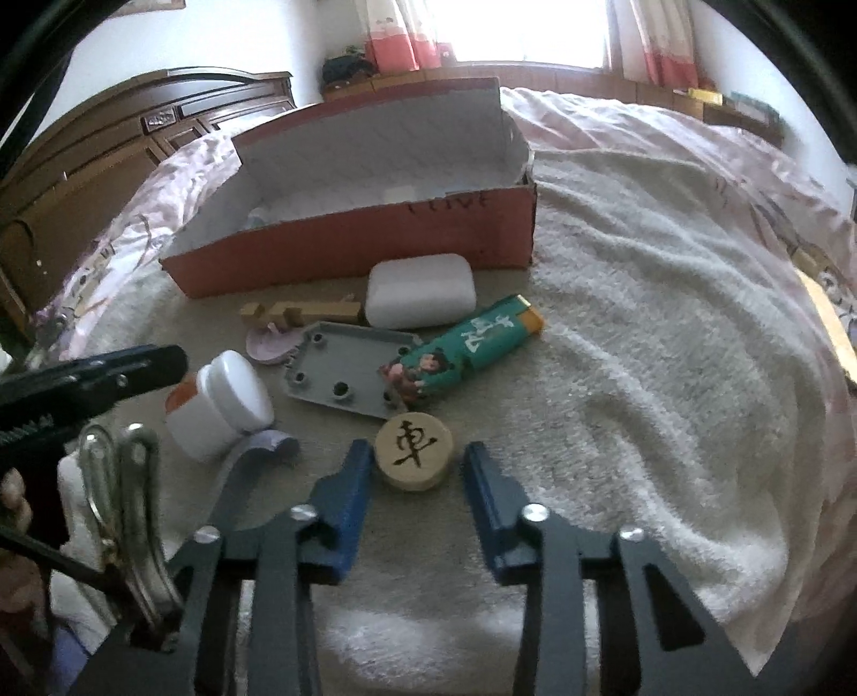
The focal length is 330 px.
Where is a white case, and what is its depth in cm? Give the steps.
Position in the image: (423, 290)
Edge pixels: (366, 299), (473, 285)
Span in the image = √((473 − 366)² + (299 − 285)²) = 108 px
Physical span ≈ 5.3 cm
Distance = focal length × physical span / span in the image = 330 × 5.3 / 108 = 16.2 cm
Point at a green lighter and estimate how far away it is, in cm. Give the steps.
Position in the image: (477, 341)
Edge pixels: (450, 329), (474, 372)
Span in the image = √((474 − 450)² + (372 − 329)²) = 49 px
Physical span ≈ 2.1 cm
Distance = focal length × physical span / span in the image = 330 × 2.1 / 49 = 14.1 cm
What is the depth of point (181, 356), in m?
0.12
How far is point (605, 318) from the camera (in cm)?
14.7
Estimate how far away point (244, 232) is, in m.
0.17
